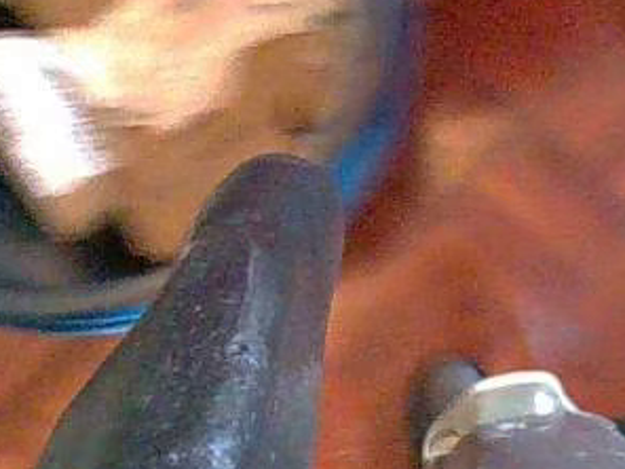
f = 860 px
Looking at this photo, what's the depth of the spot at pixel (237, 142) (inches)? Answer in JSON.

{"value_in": 21.0}

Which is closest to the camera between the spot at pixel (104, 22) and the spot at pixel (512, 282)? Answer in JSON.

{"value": "spot at pixel (104, 22)"}

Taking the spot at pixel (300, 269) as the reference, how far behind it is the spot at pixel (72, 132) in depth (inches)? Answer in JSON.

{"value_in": 18.7}

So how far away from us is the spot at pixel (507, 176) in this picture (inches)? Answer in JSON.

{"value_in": 26.2}

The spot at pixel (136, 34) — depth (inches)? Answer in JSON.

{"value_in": 22.2}

